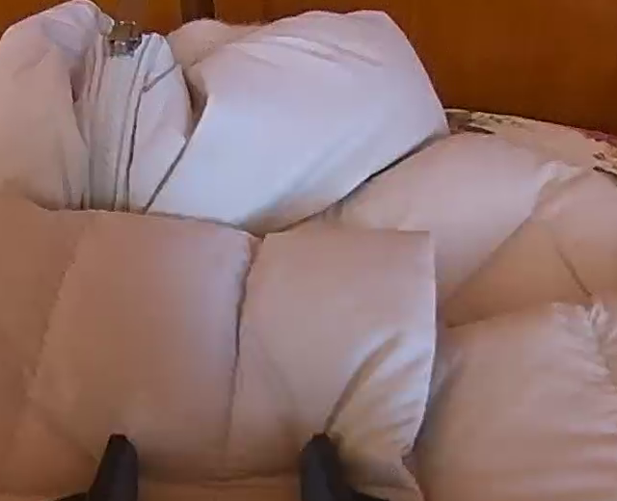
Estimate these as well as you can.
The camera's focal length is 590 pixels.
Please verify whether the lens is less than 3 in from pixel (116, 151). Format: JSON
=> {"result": false}
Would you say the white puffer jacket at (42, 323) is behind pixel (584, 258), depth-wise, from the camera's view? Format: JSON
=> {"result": false}
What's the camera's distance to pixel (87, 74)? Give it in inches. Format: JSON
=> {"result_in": 6.7}
